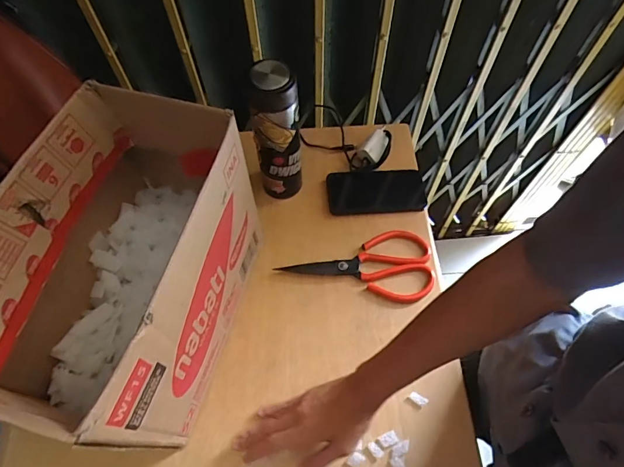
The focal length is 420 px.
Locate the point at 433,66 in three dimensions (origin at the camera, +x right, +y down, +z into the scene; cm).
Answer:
(24.0, -32.8, 82.4)

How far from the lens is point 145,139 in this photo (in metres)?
0.485

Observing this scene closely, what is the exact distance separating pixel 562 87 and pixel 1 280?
1056mm

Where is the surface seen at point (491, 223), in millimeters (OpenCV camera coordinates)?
(627, -34, 1461)

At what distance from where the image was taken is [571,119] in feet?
3.325

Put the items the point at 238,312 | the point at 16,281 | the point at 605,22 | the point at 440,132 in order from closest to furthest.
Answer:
the point at 16,281 → the point at 238,312 → the point at 605,22 → the point at 440,132

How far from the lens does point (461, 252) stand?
149.3 centimetres

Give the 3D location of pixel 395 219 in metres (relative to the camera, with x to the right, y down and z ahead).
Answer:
(0.131, -0.022, 0.658)

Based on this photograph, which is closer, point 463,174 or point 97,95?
point 97,95

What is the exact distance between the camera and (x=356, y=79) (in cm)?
94.3

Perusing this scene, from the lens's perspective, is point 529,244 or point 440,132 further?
point 440,132

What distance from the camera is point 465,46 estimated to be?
2.759ft

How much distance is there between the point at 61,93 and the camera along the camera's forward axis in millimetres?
680

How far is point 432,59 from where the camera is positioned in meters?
0.823

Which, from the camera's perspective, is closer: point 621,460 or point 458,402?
point 621,460

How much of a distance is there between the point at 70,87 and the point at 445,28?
65.8 cm

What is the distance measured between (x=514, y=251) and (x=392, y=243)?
0.271 meters

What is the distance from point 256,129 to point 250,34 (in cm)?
25.3

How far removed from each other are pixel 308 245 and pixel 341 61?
18.56 inches

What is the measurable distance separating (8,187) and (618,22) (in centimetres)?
99.2

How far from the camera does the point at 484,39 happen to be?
2.738 ft

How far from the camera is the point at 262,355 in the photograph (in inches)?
22.11

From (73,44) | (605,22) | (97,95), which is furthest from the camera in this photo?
(605,22)
